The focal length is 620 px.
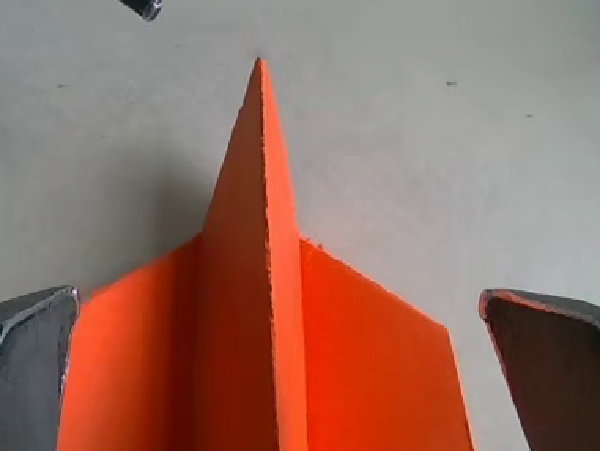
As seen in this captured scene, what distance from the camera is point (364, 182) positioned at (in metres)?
0.20

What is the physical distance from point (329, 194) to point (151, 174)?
0.179ft

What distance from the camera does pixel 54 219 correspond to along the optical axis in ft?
0.55

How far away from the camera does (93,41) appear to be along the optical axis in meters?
0.21

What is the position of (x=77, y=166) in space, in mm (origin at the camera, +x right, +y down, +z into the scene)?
(-67, -18, 181)

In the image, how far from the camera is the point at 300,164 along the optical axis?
0.644 feet

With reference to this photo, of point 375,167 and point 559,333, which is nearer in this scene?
point 559,333

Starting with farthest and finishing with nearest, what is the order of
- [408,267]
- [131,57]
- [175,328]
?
1. [131,57]
2. [408,267]
3. [175,328]

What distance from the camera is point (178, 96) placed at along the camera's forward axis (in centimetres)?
20.5

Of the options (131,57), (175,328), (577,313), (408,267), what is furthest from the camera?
(131,57)

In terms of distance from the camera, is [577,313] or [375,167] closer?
[577,313]

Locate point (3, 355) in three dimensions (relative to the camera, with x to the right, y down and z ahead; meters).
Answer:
(-0.035, 0.015, 0.069)

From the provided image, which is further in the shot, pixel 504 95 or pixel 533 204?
pixel 504 95

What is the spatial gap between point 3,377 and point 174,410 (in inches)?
2.61

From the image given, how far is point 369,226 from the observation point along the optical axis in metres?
0.19

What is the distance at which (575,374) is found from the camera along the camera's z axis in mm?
81

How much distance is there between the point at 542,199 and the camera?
204mm

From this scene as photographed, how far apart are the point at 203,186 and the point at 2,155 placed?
0.06 m

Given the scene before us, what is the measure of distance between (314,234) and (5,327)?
0.12 m

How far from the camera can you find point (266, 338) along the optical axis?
0.11m

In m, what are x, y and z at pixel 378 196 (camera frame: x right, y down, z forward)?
(0.024, -0.009, 0.194)

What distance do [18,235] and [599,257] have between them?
170mm
